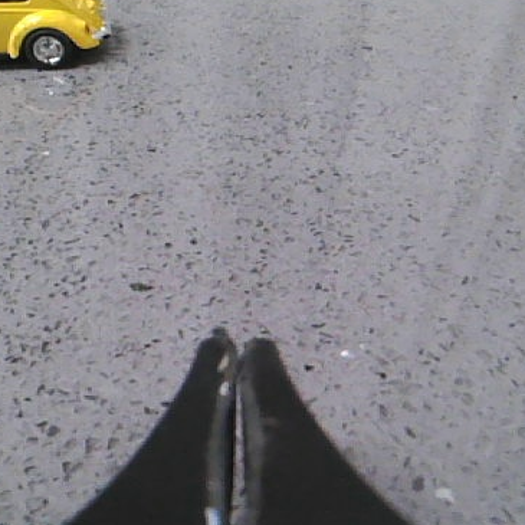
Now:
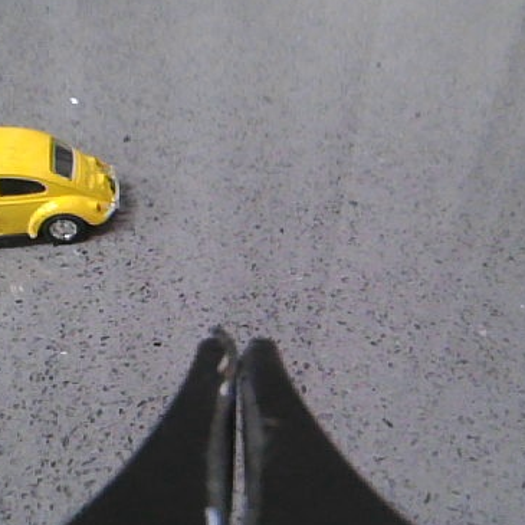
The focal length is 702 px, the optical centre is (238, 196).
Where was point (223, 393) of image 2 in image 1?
on the gripper
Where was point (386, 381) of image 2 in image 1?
[410, 187]
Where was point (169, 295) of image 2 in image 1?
[165, 112]
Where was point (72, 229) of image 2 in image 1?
[58, 51]
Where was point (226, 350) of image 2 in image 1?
on the gripper
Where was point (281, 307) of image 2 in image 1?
[290, 125]
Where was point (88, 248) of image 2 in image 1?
[75, 73]
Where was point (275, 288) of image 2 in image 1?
[283, 110]
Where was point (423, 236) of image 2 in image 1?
[445, 74]
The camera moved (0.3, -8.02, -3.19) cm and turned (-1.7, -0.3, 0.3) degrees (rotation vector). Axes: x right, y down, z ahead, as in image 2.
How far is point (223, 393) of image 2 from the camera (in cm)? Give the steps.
In image 1: it moves with the camera, so can't triangulate
Depth by eye ≈ 9.3 cm
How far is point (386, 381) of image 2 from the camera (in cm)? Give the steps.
In image 1: (410, 187)
Lens distortion: small
Corrected for the turn = (410, 187) rotated by (1.7, 0.3, -0.3) degrees = (414, 165)
Shift in y = 165 - 381 = -216 px
Pixels from centre = 165 - 196 = -31 px
Depth = (focal length × move down - pixels from centre × move ahead) / shift = (702 × (-8.02) - (-31) × (-3.19)) / (-216) = (-5630.04 - 98.89) / (-216) = -5728.93 / (-216) = 26.5 cm
